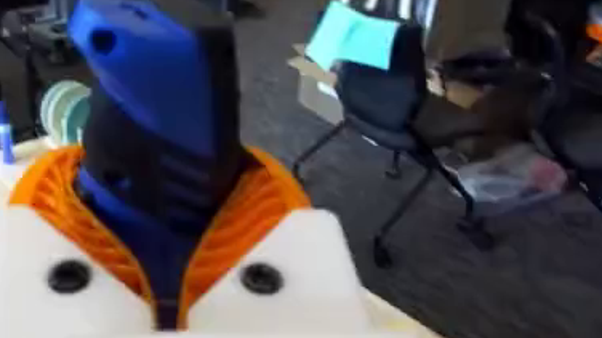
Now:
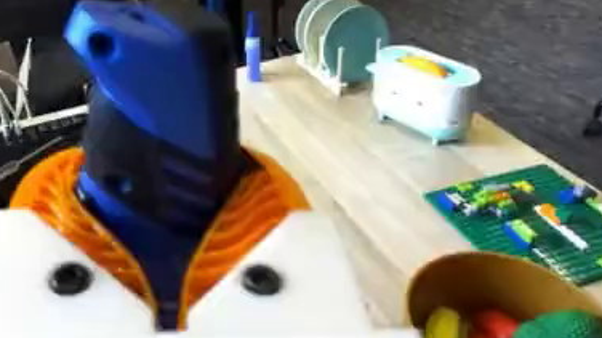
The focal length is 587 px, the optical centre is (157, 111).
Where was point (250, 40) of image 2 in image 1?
[1, 127]
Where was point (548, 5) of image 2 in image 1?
[255, 82]
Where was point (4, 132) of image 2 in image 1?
out of view
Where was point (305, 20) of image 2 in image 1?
[48, 106]
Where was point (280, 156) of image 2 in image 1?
hidden
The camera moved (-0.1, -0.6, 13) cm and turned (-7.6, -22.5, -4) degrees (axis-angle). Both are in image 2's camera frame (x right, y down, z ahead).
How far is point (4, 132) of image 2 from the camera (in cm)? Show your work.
Match in image 1: out of view, so can't triangulate
Depth ≈ 90.0 cm
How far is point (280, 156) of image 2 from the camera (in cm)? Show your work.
Match in image 1: hidden, so can't triangulate
Depth ≈ 79.3 cm
